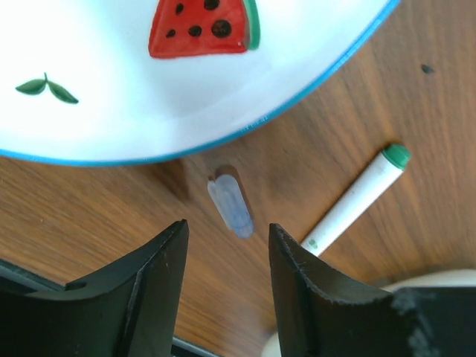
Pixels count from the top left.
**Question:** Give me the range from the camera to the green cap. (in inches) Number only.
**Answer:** 5.4

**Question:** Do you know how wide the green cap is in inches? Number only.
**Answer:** 0.5

